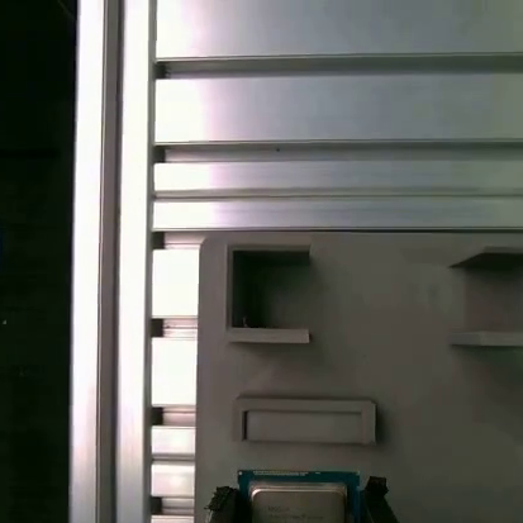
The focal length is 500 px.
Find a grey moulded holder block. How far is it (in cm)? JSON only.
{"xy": [516, 296], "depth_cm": 20.7}
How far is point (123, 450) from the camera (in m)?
0.229
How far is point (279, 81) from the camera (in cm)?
23.0
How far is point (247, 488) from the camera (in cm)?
15.3
